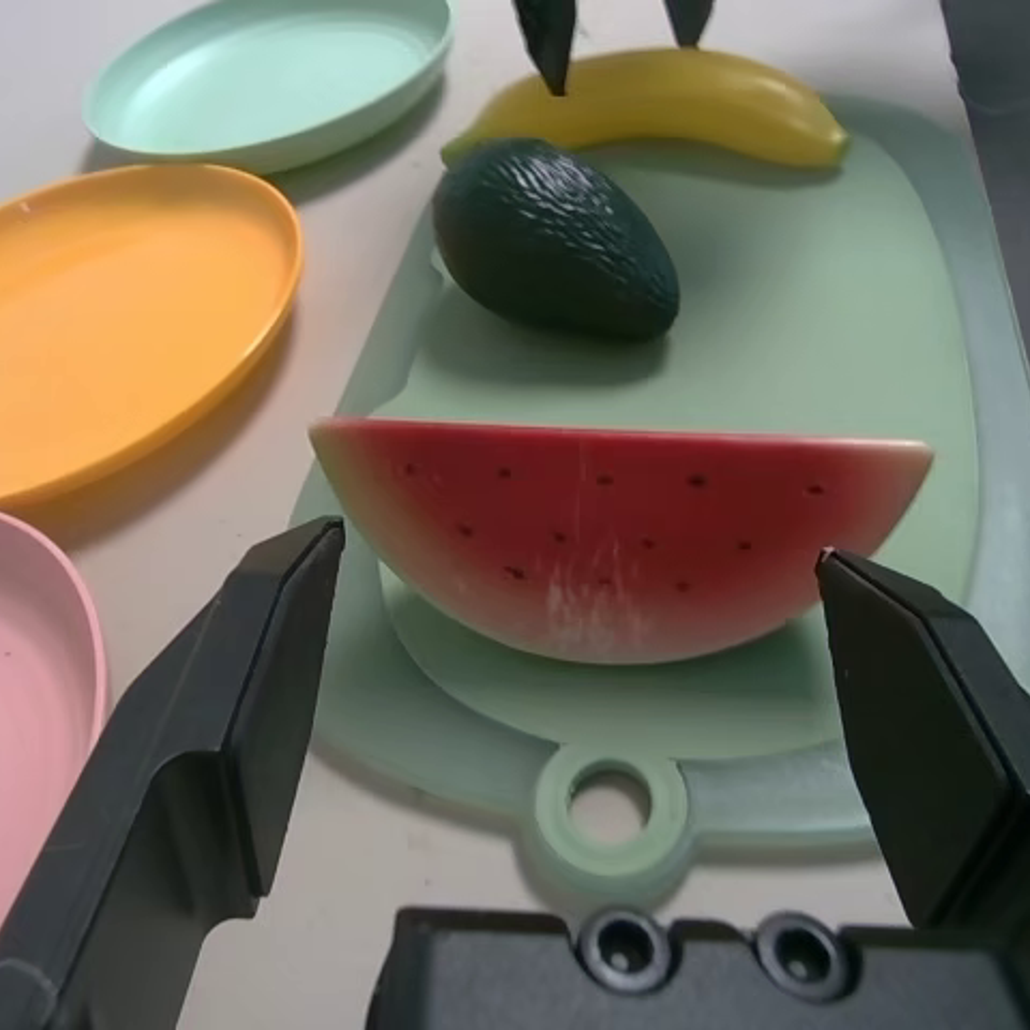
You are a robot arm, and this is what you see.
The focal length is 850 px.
For the dark green avocado, the width is 5.6 centimeters.
The z-distance from the camera to the banana is 33.7 centimeters.
End to end, the dark green avocado spans about 9.2 centimeters.
The z-distance from the camera to the yellow plate is 35.0 centimeters.
